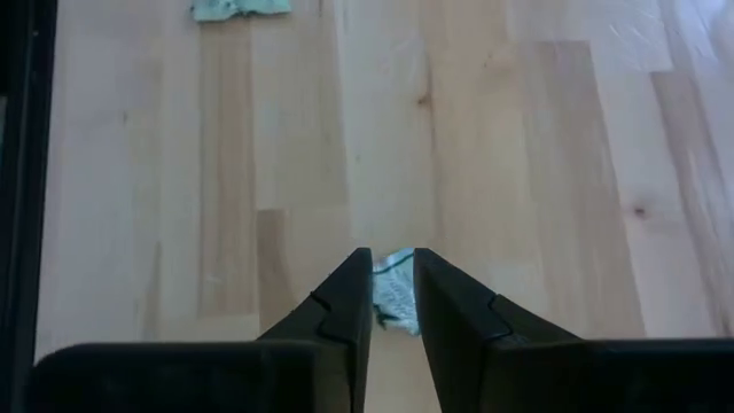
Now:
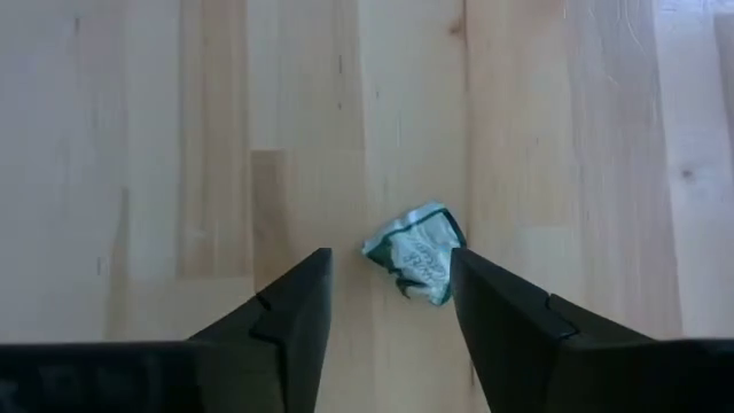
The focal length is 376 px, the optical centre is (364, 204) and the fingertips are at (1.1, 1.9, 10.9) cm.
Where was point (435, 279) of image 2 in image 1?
[407, 313]
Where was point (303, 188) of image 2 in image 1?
[298, 240]
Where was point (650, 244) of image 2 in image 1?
[610, 275]
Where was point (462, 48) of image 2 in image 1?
[429, 116]
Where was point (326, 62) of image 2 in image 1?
[316, 134]
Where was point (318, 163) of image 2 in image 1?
[310, 218]
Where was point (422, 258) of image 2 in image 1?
[396, 295]
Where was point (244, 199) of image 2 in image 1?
[251, 250]
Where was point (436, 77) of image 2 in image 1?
[407, 141]
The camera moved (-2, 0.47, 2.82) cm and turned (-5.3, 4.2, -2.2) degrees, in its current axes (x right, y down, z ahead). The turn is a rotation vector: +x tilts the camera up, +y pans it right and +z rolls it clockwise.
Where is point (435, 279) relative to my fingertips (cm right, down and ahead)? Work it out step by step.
Same point in image 1: (407, 313)
Lens distortion: small
With the camera's turn undone = (407, 313) rotated by (5.3, -4.2, 2.2) degrees = (375, 277)
Shift in x = 375 - 435 = -60 px
Pixels from centre = 375 - 364 = 11 px
Depth = (focal length * move right - pixels from centre * move ahead) / shift = (376 * (-2) - 11 * 2.82) / (-60) = (-752 - 31.02) / (-60) = -783.02 / (-60) = 13.1 cm
Right of the camera = (x - centre x) * depth / focal length = (435 - 364) * 13.1 / 376 = 2.5 cm
Down from the camera = (y - centre y) * depth / focal length = (279 - 204) * 13.1 / 376 = 2.6 cm
From the fingertips = (right, down, depth) - fingertips = (2.5, 2.6, 13.1) - (1.1, 1.9, 10.9) = (1.4, 0.7, 2.2) cm
If I closed now, would that point be between the fingertips? no
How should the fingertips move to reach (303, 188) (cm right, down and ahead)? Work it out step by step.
Same point in image 1: (298, 240)
Lens distortion: small
With the camera's turn undone = (298, 240) rotated by (5.3, -4.2, 2.2) degrees = (269, 202)
Shift in x = 269 - 303 = -34 px
Pixels from centre = 269 - 364 = -95 px
Depth = (focal length * move right - pixels from centre * move ahead) / shift = (376 * (-2) - (-95) * 2.82) / (-34) = (-752 - (-267.9)) / (-34) = -484.1 / (-34) = 14.2 cm
Right of the camera = (x - centre x) * depth / focal length = (303 - 364) * 14.2 / 376 = -2.3 cm
Down from the camera = (y - centre y) * depth / focal length = (188 - 204) * 14.2 / 376 = -0.6 cm
From the fingertips = (right, down, depth) - fingertips = (-2.3, -0.6, 14.2) - (1.1, 1.9, 10.9) = (-3.4, -2.5, 3.3) cm
If I closed now, would that point be between the fingertips? no
